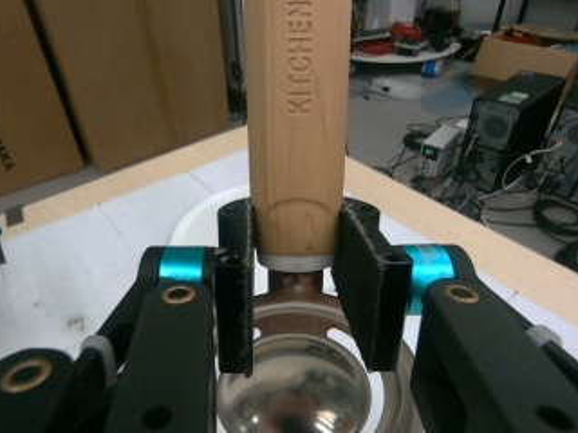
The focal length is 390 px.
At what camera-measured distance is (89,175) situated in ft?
5.679

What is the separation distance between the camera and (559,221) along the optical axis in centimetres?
146.0

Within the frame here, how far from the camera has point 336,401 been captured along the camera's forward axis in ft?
0.285

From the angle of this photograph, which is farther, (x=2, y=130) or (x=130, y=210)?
(x=2, y=130)

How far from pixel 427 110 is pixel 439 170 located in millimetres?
752

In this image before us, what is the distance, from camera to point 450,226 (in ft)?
1.455

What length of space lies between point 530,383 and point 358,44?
2932 mm

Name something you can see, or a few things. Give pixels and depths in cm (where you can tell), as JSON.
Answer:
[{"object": "shiny metal bowl", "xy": [297, 386]}, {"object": "wooden handle", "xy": [297, 127], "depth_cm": 9.4}]

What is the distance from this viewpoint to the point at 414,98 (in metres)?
2.397

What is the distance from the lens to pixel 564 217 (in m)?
1.470

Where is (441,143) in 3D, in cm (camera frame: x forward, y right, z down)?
(160.0, 59.6, -28.9)

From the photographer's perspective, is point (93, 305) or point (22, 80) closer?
point (93, 305)

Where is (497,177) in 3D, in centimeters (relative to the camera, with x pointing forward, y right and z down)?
(155.5, 78.5, -14.8)

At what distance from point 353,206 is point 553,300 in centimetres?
33.6

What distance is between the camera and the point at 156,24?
1608 millimetres

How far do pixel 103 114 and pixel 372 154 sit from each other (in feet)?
4.035

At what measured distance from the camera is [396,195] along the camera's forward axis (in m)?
0.501

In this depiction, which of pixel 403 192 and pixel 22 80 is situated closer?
pixel 403 192
